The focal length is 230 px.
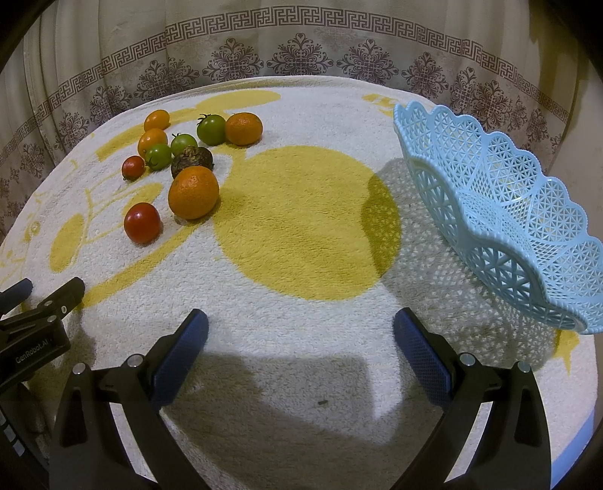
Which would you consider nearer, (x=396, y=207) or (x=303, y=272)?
(x=303, y=272)

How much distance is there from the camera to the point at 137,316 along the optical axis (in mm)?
111

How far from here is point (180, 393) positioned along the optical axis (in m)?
0.089

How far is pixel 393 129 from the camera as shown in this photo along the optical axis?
0.765 feet

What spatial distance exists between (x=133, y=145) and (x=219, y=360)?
1.031 ft

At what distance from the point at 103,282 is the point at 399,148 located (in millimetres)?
291

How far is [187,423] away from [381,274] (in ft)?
0.436

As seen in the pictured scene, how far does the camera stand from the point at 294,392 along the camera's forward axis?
9.3cm

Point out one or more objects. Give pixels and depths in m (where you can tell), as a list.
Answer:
- patterned curtain (302, 49): 0.366 m
- red tomato (142, 222): 0.133 m
- light blue lattice basket (501, 211)
- dark brown fruit (192, 160): 0.173 m

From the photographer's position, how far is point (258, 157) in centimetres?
20.5

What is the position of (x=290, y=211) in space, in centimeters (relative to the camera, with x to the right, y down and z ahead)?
(-0.6, -2.5, 15.9)

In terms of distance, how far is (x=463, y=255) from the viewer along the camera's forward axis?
0.084 meters

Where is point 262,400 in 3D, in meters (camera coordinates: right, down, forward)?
(-0.017, 0.072, 0.090)

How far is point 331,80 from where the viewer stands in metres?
0.343

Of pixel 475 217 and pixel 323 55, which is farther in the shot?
pixel 323 55

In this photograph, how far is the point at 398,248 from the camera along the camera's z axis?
0.136m

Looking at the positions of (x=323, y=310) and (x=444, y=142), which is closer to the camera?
(x=323, y=310)

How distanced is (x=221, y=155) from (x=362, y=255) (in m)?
0.168
